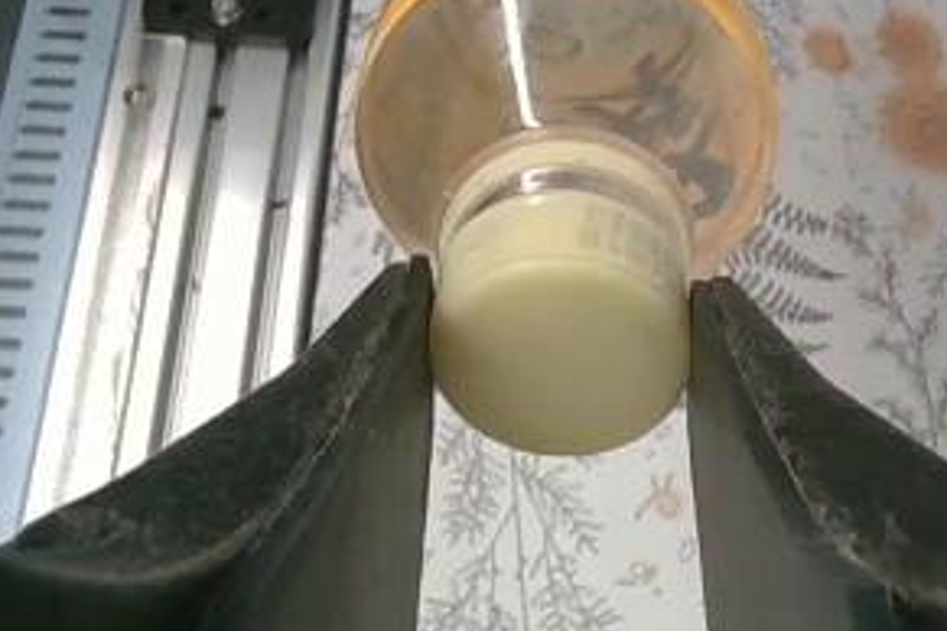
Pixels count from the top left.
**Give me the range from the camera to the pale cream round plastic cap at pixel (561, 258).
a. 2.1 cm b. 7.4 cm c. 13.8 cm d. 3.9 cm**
c

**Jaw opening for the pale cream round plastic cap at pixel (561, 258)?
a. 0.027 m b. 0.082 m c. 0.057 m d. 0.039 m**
a

